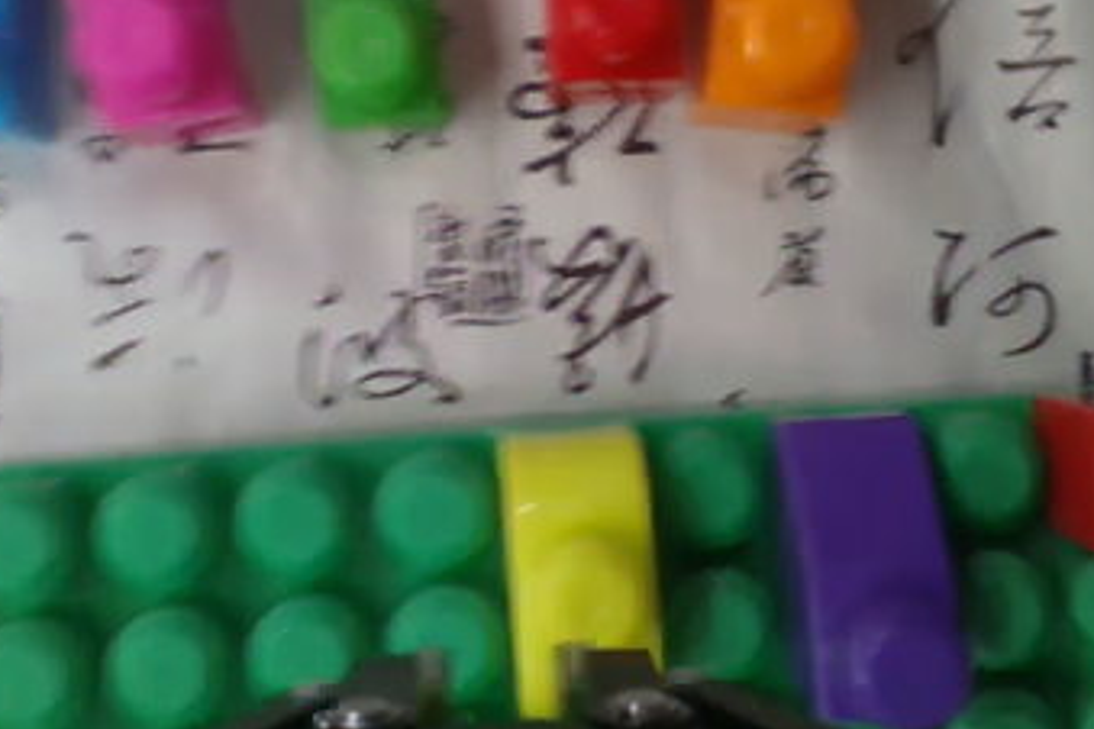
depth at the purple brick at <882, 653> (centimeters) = 30.1
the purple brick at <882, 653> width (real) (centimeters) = 3.5
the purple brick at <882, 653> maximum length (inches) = 2.6
